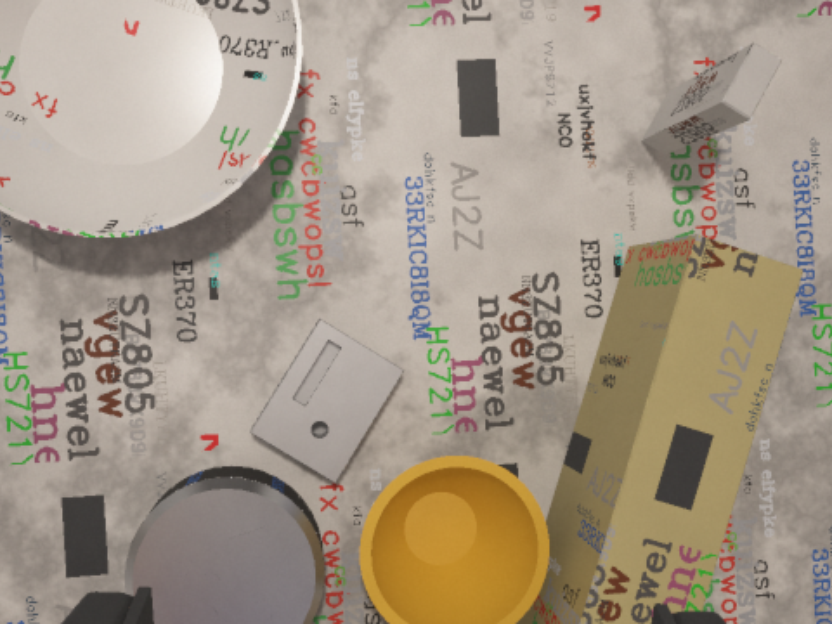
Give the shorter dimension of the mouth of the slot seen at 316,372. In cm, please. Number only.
0.7
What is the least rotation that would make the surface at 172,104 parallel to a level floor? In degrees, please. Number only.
0
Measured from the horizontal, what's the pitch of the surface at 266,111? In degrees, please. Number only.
50
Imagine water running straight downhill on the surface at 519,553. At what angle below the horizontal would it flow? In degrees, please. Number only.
66
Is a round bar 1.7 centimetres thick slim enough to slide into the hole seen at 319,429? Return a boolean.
False
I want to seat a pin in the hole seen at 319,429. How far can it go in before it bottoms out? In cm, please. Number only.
1.3
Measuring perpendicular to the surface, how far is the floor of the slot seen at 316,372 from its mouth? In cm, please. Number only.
0.5
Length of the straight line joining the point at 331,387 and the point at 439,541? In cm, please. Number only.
9.2
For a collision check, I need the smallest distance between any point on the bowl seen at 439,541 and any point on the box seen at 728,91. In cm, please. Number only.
16.9
